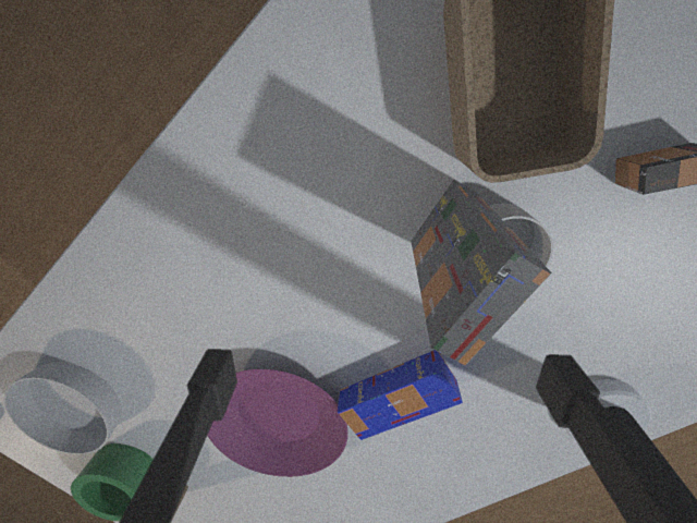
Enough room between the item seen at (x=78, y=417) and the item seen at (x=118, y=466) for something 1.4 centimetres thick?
Yes
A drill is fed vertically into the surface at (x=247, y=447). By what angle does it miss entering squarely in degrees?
31
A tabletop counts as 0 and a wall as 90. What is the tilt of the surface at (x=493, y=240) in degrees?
90
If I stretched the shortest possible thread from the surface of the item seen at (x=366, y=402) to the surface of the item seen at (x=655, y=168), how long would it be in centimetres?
23.3
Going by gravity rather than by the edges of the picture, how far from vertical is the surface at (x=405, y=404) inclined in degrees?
90
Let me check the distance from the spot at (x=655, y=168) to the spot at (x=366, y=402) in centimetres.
33.8
